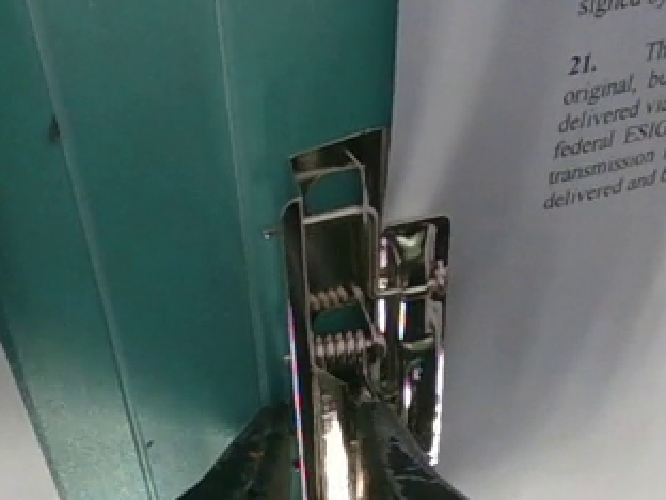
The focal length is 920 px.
How far does the camera sit from the metal clip at column 357, row 270? 13.6 cm
How far does the camera sit from the spot at column 287, row 436? 13.0 cm
How far does the camera sit from the spot at column 419, row 103? 12.4 cm
How far does the camera sit from the spot at column 336, row 154? 12.2 cm
How far does the camera sit from the spot at column 645, row 272? 16.7 cm
How far does the camera sit from the spot at column 630, row 261? 16.4 cm
is the spot at column 466, row 216 closer than 9 cm to the camera
(Y/N) N
